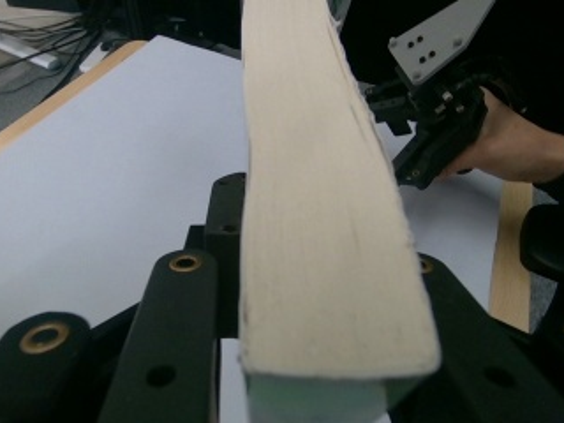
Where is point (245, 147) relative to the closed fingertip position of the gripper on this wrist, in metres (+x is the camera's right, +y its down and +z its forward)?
(-0.043, -0.074, 0.315)

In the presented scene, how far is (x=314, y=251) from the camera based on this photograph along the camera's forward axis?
0.066 meters

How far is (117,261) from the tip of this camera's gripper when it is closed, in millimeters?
263

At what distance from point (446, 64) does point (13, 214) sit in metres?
0.395

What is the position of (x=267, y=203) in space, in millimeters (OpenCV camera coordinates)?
(-3, -1, 72)

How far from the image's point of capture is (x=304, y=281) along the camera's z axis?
0.062 meters

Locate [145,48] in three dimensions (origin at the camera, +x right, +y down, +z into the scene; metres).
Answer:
(-0.200, -0.238, 0.543)

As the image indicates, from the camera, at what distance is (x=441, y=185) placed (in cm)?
41.9

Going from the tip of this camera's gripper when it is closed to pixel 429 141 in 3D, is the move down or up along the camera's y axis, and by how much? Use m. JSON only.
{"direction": "up", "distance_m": 0.058}

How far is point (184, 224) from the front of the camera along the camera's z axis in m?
0.356

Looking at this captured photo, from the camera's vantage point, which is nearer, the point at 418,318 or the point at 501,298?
the point at 418,318

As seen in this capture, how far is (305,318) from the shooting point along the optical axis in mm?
59

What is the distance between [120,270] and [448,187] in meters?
0.340

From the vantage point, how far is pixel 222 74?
51.3 cm

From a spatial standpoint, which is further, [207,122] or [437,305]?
[207,122]

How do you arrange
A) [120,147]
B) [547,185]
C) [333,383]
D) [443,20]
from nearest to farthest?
1. [333,383]
2. [443,20]
3. [547,185]
4. [120,147]

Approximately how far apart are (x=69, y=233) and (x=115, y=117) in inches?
6.70

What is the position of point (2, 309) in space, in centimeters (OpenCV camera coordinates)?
(-22.5, 7.9, 29.0)

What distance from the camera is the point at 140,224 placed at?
0.352 m

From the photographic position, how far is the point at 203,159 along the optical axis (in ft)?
1.352

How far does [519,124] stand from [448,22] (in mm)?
114

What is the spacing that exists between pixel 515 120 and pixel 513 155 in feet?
0.095

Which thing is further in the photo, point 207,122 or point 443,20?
point 207,122

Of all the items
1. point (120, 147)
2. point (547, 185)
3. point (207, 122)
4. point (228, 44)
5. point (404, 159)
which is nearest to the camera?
point (404, 159)

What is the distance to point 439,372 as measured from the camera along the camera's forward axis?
0.057 metres

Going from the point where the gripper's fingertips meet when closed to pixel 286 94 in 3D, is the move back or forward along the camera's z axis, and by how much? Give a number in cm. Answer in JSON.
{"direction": "back", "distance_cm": 2.2}

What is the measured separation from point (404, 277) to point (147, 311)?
1.70 inches
